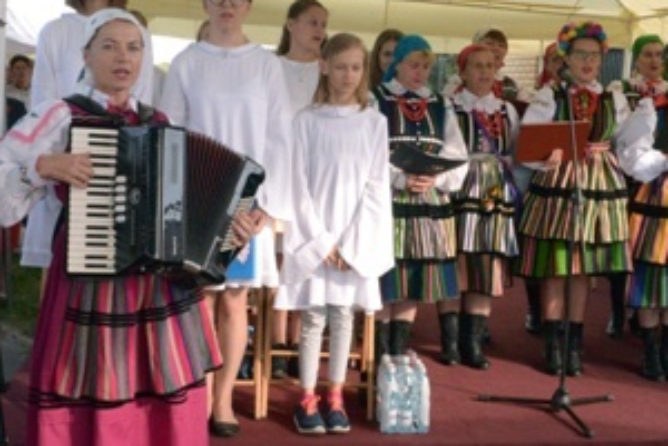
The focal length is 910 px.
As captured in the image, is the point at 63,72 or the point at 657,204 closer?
the point at 63,72

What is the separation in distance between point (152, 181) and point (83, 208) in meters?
0.22

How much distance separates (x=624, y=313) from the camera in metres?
6.34

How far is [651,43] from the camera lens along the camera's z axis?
19.7 feet

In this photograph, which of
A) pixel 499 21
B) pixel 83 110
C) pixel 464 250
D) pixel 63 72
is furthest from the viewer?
pixel 499 21

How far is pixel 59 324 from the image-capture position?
3.00m

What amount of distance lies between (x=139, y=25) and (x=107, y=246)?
78cm

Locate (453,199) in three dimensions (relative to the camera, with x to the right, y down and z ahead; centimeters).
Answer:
(66, -13, 497)

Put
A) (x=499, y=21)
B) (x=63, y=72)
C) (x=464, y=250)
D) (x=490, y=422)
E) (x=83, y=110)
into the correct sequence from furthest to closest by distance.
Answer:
(x=499, y=21)
(x=464, y=250)
(x=490, y=422)
(x=63, y=72)
(x=83, y=110)

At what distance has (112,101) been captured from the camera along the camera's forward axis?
3.00m

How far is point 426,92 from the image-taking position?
15.7ft

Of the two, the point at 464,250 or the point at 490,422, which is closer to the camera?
the point at 490,422

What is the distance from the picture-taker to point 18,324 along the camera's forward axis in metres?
7.09

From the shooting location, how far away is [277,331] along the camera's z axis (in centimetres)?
495

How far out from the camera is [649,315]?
5.21 meters

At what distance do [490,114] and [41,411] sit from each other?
10.0 feet

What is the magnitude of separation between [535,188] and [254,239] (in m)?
1.95

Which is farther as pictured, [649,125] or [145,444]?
[649,125]

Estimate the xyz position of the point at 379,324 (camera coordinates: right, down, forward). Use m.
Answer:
(0.25, 0.55, 5.01)

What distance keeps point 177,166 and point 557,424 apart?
2403 millimetres

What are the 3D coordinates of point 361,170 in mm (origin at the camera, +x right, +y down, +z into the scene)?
(125, -233, 4017)

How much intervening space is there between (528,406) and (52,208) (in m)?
2.50

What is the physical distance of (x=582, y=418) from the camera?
14.4 ft
